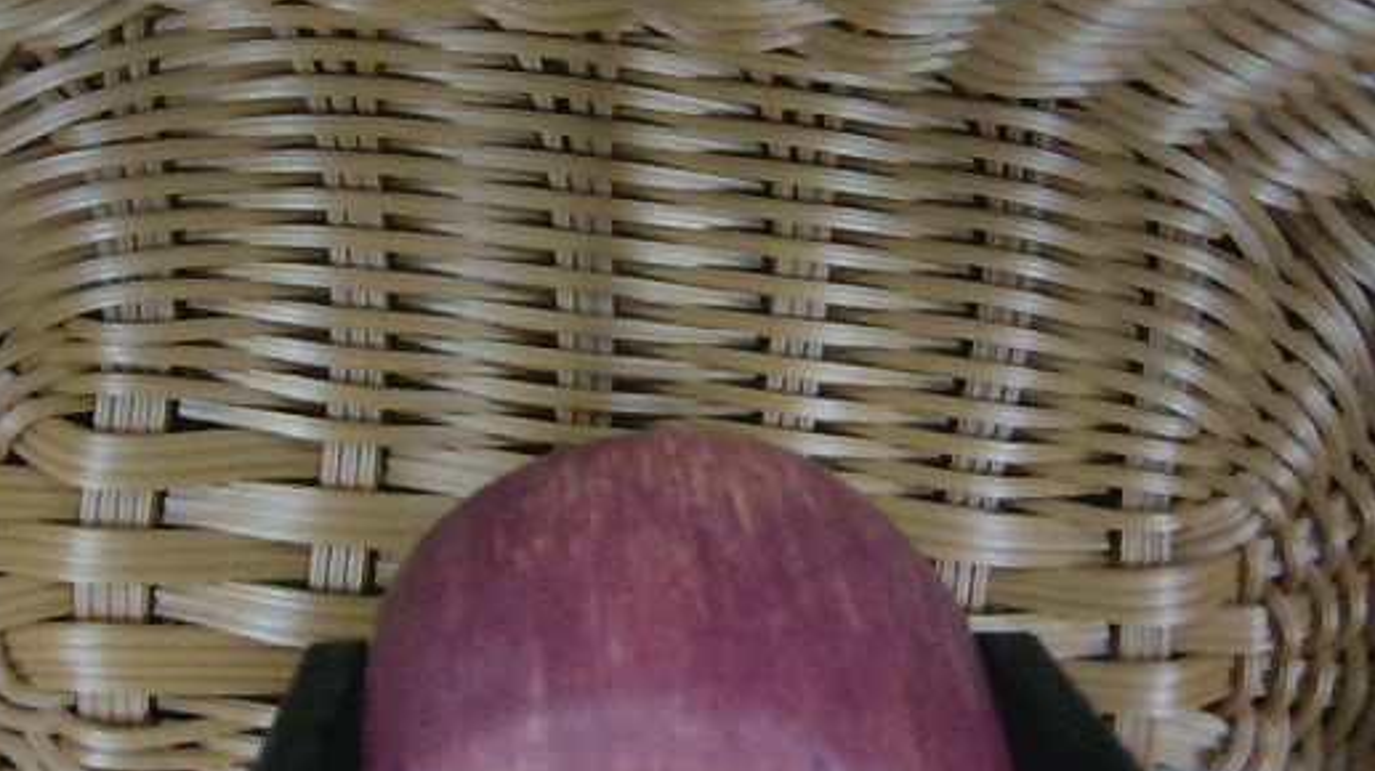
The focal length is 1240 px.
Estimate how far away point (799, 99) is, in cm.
17.4
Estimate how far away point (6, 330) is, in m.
0.174
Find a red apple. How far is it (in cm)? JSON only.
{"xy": [666, 660], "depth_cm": 12.4}
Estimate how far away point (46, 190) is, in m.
0.172
